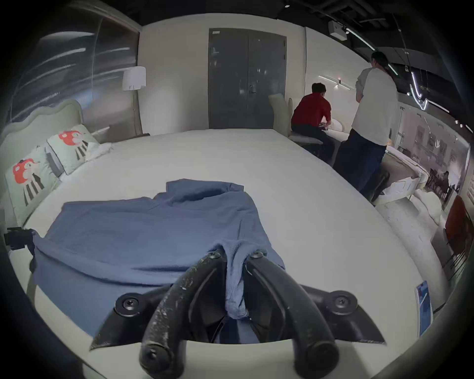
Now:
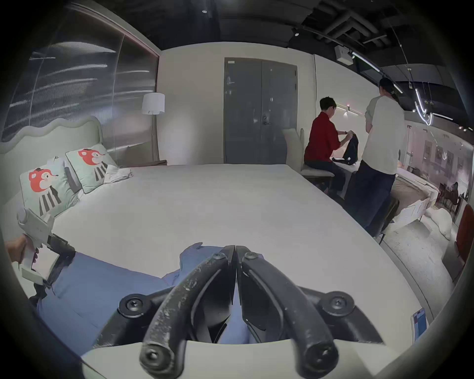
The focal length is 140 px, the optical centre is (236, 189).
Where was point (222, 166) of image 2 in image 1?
[206, 131]
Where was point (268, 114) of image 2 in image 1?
[255, 84]
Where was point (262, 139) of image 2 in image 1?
[248, 109]
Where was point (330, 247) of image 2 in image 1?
[323, 202]
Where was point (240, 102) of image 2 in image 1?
[225, 72]
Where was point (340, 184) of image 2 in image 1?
[330, 152]
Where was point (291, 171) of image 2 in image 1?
[279, 136]
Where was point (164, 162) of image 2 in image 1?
[147, 134]
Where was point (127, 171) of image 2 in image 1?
[108, 145]
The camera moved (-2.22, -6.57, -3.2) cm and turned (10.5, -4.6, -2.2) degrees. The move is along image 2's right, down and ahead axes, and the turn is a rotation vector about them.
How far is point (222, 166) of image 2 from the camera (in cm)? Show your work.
Same point in image 1: (206, 131)
Lens distortion: small
Without the rotation = (206, 131) rotated by (-10.5, 4.6, 2.2) degrees = (221, 159)
Parallax in y = 159 - 166 = -7 px, too small to triangulate
Depth by eye ≈ 106.1 cm
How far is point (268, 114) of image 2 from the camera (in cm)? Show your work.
Same point in image 1: (255, 84)
Lens distortion: too large to triangulate
Depth by eye ≈ 235.2 cm
